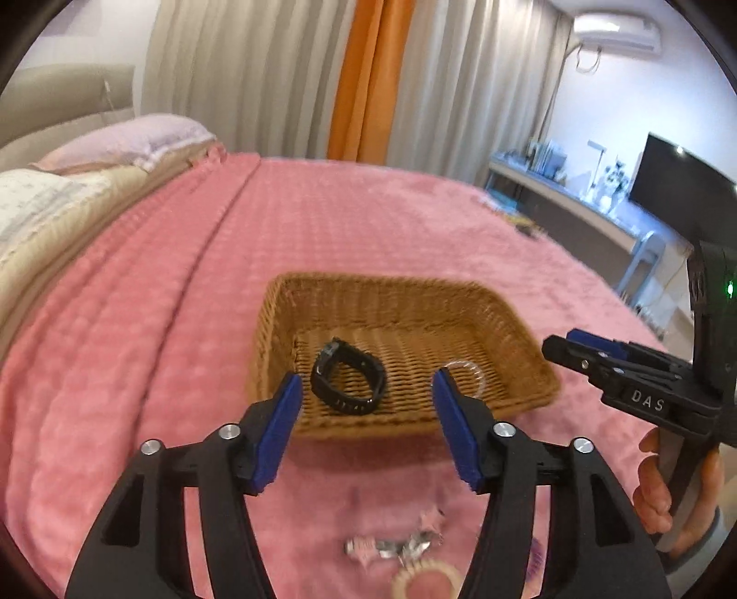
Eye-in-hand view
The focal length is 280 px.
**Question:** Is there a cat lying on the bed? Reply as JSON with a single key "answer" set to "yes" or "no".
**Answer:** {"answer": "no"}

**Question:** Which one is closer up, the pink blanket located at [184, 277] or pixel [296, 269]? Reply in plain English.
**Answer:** Of the pink blanket located at [184, 277] and pixel [296, 269], the camera is closer to the pink blanket located at [184, 277].

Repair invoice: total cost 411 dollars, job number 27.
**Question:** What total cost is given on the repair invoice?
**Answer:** The total cost is 411 dollars.

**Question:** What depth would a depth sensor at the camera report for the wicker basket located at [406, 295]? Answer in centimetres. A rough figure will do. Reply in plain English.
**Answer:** Seen from the camera, the wicker basket located at [406, 295] lies at a depth of 34 cm.

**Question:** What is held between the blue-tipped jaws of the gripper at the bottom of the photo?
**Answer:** Nothing; the jaws are open.

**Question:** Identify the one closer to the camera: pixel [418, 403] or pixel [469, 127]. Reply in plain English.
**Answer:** Between pixel [418, 403] and pixel [469, 127], the one that comes first in depth is pixel [418, 403].

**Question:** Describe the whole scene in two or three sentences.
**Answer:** A bedroom is seen from above a bed with a pink cover, where a woven basket holds a black wristband and a few small accessories lie in front of it. Pale curtains with an orange panel hang at the back, and a desk, a dark screen and a wall-mounted air conditioner are on the right. A hand on the right holds a second black gripper with blue pads.

